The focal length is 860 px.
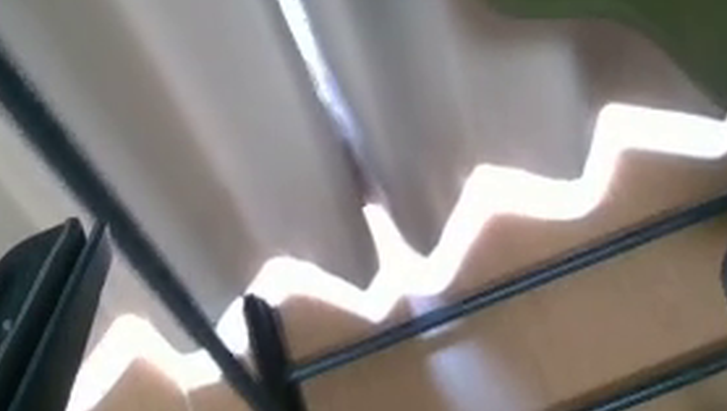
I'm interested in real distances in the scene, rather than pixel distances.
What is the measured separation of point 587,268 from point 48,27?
576mm

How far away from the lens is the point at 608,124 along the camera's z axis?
37.18 inches

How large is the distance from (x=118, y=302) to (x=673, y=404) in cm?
58.4

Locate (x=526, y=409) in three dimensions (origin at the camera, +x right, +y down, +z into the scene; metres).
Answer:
(0.160, 0.201, 0.829)

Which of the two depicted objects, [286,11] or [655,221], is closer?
[286,11]

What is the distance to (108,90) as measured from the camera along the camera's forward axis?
0.69m

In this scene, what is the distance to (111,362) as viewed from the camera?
37.71 inches

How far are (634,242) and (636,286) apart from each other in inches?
2.07

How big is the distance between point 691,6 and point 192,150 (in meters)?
0.46

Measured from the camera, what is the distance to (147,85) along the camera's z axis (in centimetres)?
71.8

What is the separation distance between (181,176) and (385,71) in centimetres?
21.8

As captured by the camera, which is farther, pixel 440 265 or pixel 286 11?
pixel 440 265

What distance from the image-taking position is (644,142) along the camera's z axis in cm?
96.5

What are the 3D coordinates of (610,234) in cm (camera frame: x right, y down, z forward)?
(26.4, 3.2, 92.1)

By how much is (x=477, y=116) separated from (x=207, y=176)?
0.28m

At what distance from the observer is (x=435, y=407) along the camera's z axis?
853mm

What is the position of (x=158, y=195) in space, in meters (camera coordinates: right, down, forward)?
(-0.192, -0.009, 0.792)

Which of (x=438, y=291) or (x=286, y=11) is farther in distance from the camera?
(x=438, y=291)

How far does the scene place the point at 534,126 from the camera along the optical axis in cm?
88.4

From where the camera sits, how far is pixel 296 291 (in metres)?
0.96

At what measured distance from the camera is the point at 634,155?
0.97 m
